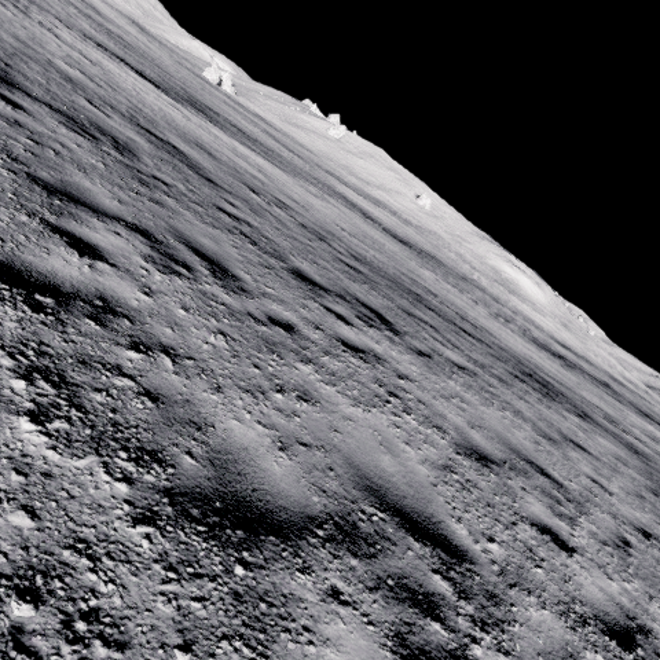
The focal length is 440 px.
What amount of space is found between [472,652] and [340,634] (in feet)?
3.49

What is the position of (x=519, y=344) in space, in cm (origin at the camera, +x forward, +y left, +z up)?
(2158, -919, -66)

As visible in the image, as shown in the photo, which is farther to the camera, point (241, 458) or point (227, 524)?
point (241, 458)

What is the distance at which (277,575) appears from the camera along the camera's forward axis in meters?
2.37

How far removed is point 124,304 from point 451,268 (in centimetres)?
4546

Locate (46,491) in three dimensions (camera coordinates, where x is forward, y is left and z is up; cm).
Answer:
(196, 127, -72)

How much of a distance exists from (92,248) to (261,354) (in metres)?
1.89

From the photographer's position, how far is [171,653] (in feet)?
5.75

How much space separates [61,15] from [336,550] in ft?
101

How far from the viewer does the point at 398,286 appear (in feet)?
45.7

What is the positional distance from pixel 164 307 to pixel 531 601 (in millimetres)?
4019

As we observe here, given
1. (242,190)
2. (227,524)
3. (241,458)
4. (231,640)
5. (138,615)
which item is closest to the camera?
(138,615)

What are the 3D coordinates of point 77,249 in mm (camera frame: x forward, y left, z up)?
(3919, 2279, 733)

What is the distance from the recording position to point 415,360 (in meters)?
7.84

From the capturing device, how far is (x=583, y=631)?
150 inches

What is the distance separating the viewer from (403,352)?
7804 millimetres

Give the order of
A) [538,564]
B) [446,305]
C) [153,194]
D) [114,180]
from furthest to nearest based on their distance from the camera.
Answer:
[446,305]
[153,194]
[114,180]
[538,564]

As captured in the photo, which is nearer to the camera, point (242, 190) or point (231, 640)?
point (231, 640)

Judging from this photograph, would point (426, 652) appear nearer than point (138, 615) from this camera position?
No

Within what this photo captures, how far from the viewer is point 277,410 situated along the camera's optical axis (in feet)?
12.3

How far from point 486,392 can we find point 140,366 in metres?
7.53

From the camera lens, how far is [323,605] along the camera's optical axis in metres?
2.40

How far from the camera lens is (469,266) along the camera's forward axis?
215 feet
